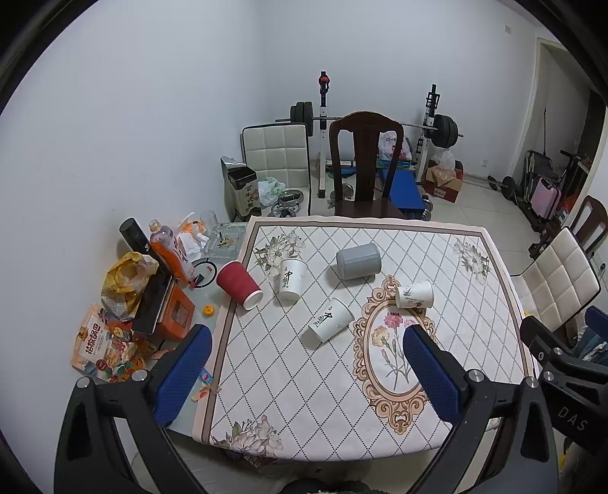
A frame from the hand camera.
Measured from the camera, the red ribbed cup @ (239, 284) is 0.54 m away.
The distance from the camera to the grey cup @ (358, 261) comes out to 0.55 m.
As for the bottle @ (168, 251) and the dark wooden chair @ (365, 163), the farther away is the dark wooden chair.
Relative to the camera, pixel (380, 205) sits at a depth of 1.34 m.
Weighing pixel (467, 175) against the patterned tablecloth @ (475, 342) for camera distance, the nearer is the patterned tablecloth @ (475, 342).
